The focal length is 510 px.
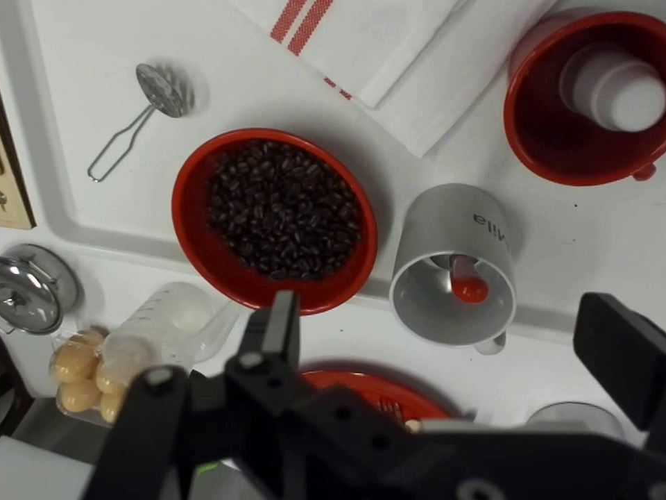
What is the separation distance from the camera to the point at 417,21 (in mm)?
331

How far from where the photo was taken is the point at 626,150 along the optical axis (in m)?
0.29

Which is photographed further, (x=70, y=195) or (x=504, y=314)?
(x=70, y=195)

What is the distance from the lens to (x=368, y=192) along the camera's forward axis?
413 mm

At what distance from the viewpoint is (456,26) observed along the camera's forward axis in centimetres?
32.9

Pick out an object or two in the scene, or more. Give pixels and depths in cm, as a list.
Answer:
- whitish shaker [630,97]: 26.7 cm

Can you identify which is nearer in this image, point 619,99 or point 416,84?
point 619,99

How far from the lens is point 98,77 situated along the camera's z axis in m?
0.42

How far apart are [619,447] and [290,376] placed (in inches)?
2.54

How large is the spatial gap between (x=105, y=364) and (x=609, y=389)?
0.45 metres

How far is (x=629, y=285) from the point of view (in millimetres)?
402

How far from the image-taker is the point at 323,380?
1.729 ft

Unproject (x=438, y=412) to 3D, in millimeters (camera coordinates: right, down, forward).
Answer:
(106, 163, 509)

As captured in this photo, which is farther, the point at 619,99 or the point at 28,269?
the point at 28,269

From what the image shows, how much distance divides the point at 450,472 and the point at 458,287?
256mm

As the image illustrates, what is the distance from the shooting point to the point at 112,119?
0.43m

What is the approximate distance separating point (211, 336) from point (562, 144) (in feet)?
1.05

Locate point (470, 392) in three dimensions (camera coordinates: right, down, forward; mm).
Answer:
(136, 142, 504)
